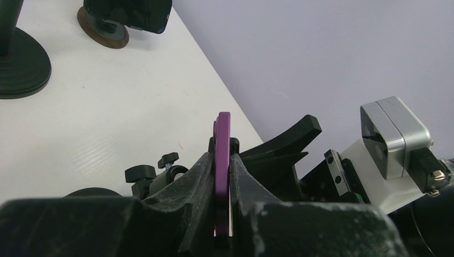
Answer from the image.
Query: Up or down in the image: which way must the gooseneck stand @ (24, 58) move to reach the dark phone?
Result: up
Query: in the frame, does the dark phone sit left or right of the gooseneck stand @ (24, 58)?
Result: right
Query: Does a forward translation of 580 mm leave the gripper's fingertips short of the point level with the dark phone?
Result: no
